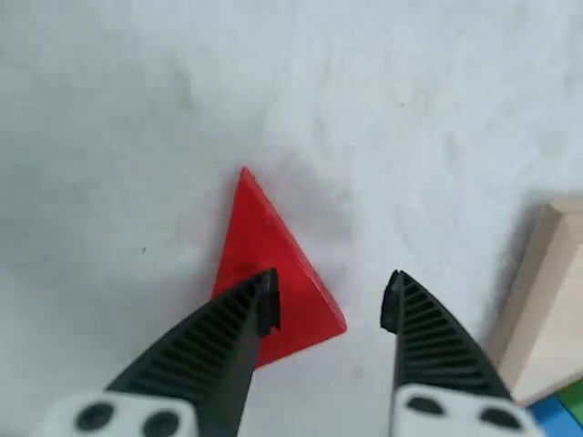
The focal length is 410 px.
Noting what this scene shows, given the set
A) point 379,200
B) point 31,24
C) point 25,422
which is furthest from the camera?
point 25,422

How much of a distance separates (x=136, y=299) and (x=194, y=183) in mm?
53

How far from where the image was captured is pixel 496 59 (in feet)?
0.367

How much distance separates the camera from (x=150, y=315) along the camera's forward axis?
0.498 ft

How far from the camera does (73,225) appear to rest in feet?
0.428

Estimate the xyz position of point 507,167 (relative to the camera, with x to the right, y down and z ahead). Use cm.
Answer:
(6.4, -1.6, 12.9)

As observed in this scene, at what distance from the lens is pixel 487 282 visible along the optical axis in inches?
6.02

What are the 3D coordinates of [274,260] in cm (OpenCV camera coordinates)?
(-0.8, 1.3, 13.0)

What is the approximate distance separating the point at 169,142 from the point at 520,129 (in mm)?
103

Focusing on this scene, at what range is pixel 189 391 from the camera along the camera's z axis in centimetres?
8.1

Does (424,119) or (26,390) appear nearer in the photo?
(424,119)

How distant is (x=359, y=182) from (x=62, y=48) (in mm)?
88

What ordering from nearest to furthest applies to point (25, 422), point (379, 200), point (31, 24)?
point (31, 24)
point (379, 200)
point (25, 422)

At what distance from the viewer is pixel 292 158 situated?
12.4 centimetres

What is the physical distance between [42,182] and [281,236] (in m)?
0.073

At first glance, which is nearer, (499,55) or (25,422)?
(499,55)

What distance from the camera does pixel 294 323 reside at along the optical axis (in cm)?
13.9

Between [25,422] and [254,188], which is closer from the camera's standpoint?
[254,188]

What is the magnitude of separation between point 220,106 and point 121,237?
2.17 inches

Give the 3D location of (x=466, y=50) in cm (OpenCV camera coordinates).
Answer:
(4.4, -4.5, 11.0)

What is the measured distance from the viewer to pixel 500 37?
4.29 inches

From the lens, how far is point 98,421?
7.0 cm

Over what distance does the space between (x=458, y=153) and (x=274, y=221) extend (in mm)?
60
